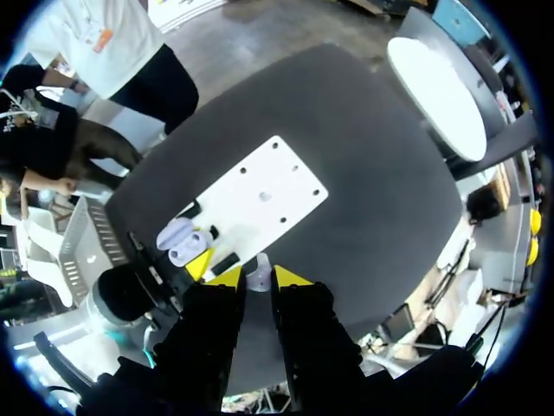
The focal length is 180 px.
Q1. Please compare pixel 182,165 and pixel 222,83 and say which is nearer to the camera.
(A) pixel 182,165
(B) pixel 222,83
A1. A

Q2. I need to know: is pixel 241,355 over 29 inches from the camera?
(A) Yes
(B) No
A2. B

Q3. Can you tell how far pixel 409,156 is from the camera?
(A) 13.1 inches
(B) 6.2 inches
A3. A

Q4. If you measured straight from pixel 222,83 to pixel 182,165 with a ruler, what would you get?
(A) 46.0 inches
(B) 32.6 inches
(C) 23.1 inches
A4. A

Q5. Work out how far pixel 241,355 is from pixel 317,129.
(A) 62.4 inches
(B) 21.1 inches
(C) 12.3 inches
(D) 36.3 inches
A5. B

